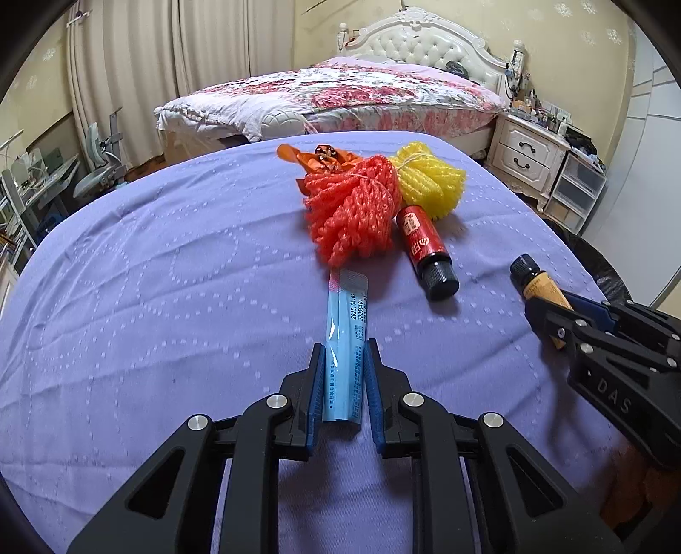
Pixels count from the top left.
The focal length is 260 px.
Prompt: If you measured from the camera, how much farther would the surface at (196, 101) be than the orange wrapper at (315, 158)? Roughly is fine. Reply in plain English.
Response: Seen from the camera, the surface at (196, 101) lies further off than the orange wrapper at (315, 158) by about 540 mm.

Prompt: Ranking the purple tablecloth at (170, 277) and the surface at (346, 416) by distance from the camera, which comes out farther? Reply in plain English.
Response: Of the two, the purple tablecloth at (170, 277) and the surface at (346, 416), the farther is the purple tablecloth at (170, 277).

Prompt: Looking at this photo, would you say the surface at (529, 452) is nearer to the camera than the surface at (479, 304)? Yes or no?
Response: Yes.

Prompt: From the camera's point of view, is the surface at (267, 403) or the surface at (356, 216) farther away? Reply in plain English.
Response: Of the surface at (356, 216) and the surface at (267, 403), the one farther from the camera is the surface at (356, 216).

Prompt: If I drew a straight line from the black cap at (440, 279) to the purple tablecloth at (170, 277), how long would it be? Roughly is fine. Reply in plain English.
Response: The Euclidean distance from the black cap at (440, 279) to the purple tablecloth at (170, 277) measures 181 mm.

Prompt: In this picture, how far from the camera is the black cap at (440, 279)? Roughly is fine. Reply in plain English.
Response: The black cap at (440, 279) has a depth from the camera of 139 mm.

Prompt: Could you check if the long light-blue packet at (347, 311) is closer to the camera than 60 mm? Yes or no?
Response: No.

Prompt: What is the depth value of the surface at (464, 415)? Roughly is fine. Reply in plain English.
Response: Along the camera's viewing axis, the surface at (464, 415) is 106 mm out.

